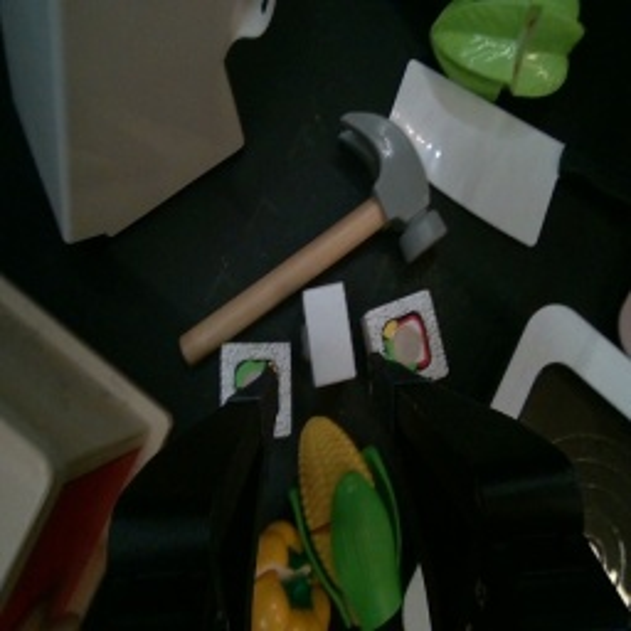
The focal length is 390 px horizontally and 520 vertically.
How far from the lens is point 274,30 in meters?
0.182
